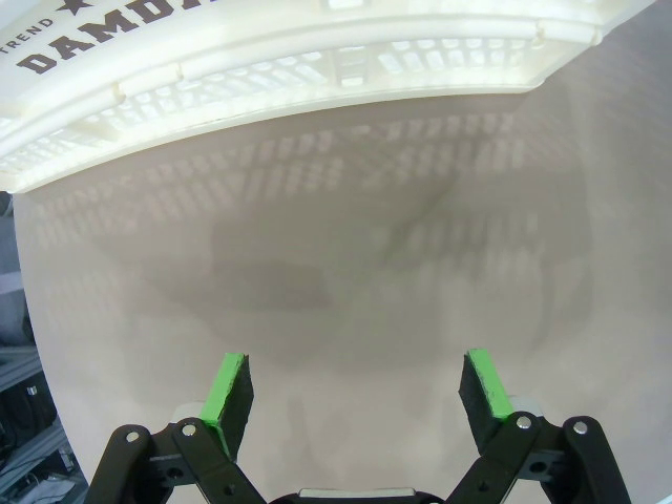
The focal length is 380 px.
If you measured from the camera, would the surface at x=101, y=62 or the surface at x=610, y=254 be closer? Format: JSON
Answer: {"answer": "surface at x=101, y=62"}
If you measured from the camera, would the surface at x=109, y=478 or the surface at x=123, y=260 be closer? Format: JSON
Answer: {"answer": "surface at x=109, y=478"}
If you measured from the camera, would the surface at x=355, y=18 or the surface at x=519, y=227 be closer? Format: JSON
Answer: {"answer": "surface at x=355, y=18"}
